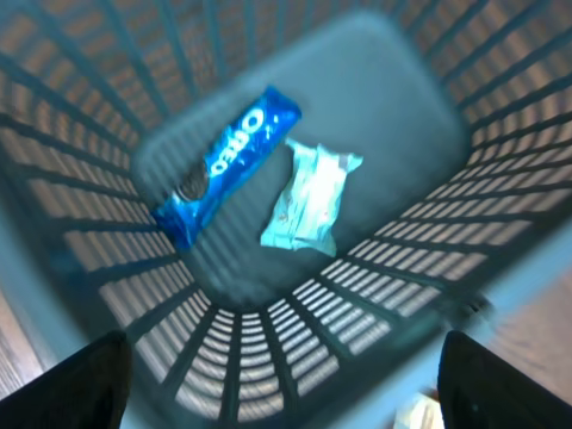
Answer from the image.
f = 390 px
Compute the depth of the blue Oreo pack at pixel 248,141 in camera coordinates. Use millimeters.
403 mm
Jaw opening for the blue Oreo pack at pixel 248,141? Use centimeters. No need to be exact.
5 cm
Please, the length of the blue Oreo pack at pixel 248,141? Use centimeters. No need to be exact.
19 cm
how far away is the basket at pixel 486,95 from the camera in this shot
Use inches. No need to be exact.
16 in
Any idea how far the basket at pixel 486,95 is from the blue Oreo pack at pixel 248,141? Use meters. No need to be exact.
0.26 m
